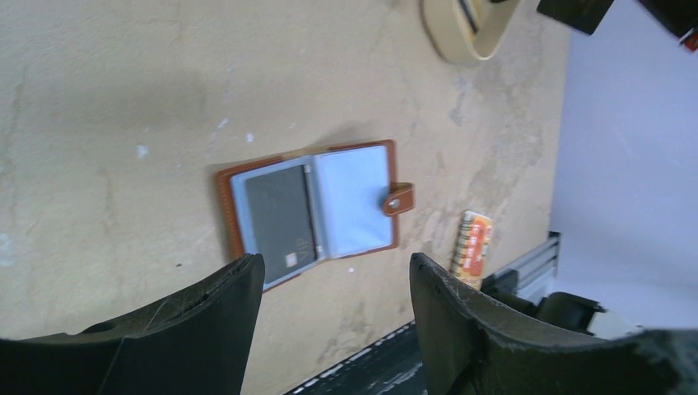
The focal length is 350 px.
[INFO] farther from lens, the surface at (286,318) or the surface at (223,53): The surface at (286,318)
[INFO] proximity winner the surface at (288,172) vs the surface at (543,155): The surface at (288,172)
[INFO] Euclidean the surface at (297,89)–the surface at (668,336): 10.8in
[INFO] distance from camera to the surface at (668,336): 1.3in
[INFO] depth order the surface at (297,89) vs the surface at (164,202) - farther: The surface at (297,89)
